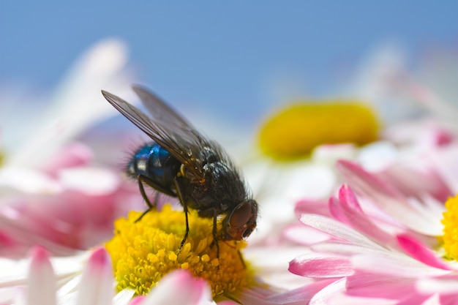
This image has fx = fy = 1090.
- Okay, the pink and white petal seen at 76,103 versus the yellow flower center seen at 161,254: which one's closer to the camera?
- the yellow flower center
- How long is it, the fly seen at 188,169, in cm?
- 1.2 centimeters
- How long do you think the pink and white petal seen at 76,103 is, in cm?
- 1.3 centimeters
- Let me know the depth of the pink petal seen at 390,199. Report lengths in cm.
- 6.8 centimeters
- Need depth of the fly seen at 188,169 from the camera. Report lengths in cm.
- 6.2 centimeters
